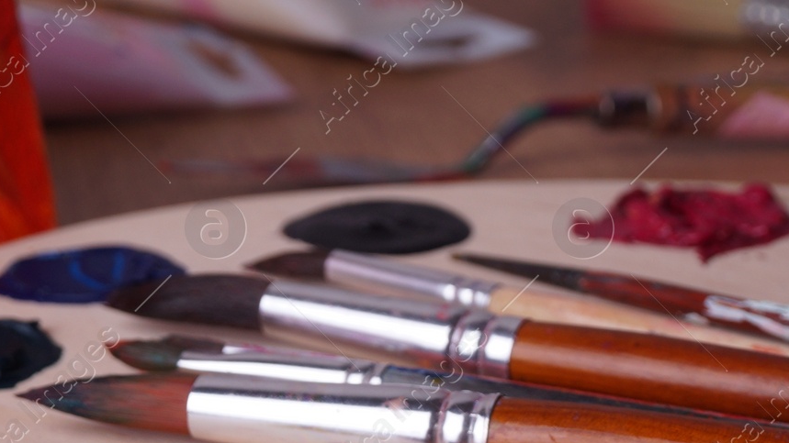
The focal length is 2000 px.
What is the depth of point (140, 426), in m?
0.280
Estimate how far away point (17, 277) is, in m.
0.334
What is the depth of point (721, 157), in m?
0.432
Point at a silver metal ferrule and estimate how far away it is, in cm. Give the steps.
Location: (347, 425)
Opposite edges: (185, 406), (485, 436)
Size in the image = √((485 − 185)² + (436 − 406)²) = 301 px
Actual size ≈ 4.1 cm
Depth = focal length × actual size / size in the image = 2000 × 4.1 / 301 = 27.2 cm
